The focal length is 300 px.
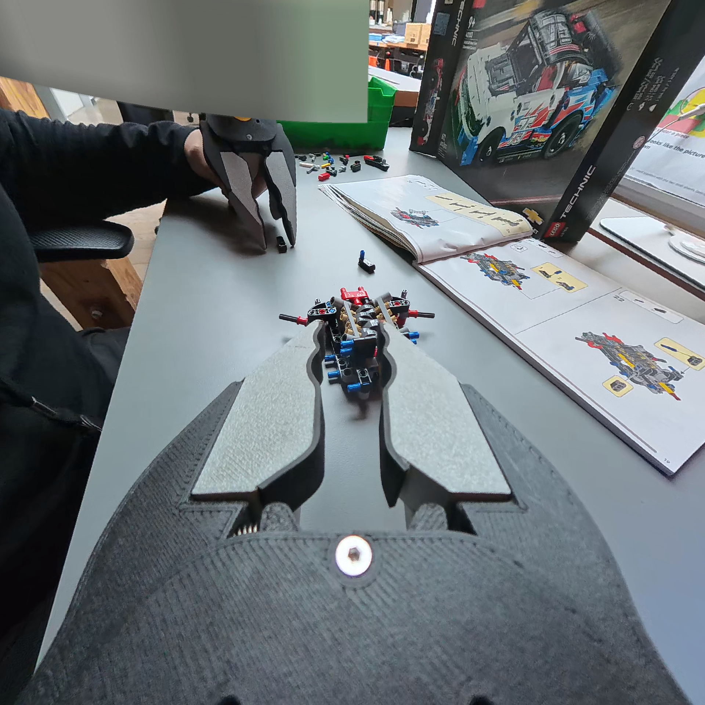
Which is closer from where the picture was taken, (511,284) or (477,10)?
(511,284)

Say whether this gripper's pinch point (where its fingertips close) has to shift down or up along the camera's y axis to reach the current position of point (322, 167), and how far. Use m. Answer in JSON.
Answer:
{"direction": "up", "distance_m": 0.325}

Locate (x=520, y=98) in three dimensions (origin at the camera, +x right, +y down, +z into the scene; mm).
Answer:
(233, -352, 410)

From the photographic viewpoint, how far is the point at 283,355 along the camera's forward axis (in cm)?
10.8

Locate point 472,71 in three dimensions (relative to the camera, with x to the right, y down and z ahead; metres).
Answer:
(0.203, -0.474, 0.500)

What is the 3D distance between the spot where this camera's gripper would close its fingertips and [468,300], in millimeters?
184

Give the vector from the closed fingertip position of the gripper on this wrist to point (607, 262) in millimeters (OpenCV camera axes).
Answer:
(323, -100, 221)

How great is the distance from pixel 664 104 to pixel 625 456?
0.36m

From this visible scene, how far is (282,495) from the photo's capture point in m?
0.07

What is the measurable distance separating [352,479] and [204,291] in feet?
0.73

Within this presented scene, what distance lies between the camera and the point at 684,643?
134mm

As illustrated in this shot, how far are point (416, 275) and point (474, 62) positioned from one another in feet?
1.49

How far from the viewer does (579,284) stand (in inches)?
12.76

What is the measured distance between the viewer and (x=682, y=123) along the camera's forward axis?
1.103ft

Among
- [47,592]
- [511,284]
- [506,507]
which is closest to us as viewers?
[506,507]

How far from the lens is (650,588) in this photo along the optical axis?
0.15 metres

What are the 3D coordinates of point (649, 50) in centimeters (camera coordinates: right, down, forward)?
(26.5, -26.9, 26.4)

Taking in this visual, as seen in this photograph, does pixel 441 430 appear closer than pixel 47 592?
Yes

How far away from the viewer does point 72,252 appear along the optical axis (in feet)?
1.12

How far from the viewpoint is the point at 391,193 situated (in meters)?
0.48

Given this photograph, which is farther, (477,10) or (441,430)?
(477,10)

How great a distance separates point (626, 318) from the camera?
289 mm

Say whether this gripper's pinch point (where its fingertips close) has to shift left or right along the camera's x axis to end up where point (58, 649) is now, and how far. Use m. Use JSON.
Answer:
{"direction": "left", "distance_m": 0.042}

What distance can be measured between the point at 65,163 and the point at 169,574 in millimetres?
489

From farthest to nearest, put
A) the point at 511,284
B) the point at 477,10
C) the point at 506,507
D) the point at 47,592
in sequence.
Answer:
1. the point at 477,10
2. the point at 511,284
3. the point at 47,592
4. the point at 506,507

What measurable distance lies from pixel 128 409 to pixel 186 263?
0.18 m
